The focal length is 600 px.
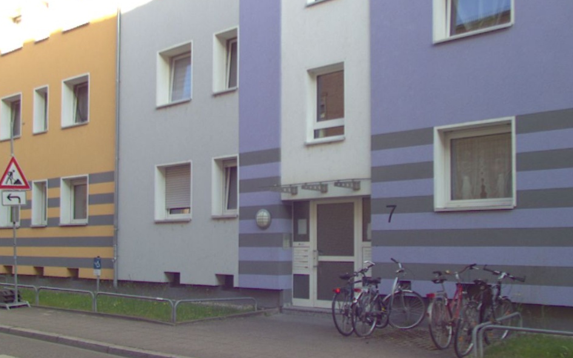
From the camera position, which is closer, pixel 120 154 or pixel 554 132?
pixel 554 132

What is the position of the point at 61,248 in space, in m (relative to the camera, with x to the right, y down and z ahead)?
(-6.43, 1.90, 16.63)

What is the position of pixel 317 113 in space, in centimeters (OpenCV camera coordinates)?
(58, -126, 1224)

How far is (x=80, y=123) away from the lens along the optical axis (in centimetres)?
1743

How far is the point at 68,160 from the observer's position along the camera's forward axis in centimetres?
1669

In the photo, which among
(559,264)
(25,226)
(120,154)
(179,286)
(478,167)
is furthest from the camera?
(25,226)

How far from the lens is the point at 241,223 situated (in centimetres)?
1279

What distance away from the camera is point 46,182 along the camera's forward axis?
17253mm

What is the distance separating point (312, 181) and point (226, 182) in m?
2.69

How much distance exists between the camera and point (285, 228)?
40.4 ft

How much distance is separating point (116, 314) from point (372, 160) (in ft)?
18.7

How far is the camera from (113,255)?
50.3 feet

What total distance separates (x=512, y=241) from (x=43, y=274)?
13.0 metres

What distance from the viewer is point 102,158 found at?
52.0ft

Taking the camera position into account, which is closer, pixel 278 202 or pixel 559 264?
pixel 559 264

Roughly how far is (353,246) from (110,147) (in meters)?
7.49

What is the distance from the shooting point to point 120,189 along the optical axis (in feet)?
50.2

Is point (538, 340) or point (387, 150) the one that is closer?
point (538, 340)

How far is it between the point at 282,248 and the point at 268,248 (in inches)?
12.0

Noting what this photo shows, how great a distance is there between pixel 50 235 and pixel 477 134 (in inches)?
478

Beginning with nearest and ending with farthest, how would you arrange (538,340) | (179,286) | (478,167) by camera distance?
(538,340) < (478,167) < (179,286)

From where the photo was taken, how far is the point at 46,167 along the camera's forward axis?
56.8ft

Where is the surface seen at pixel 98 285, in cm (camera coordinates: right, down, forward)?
(-478, 260, 1484)
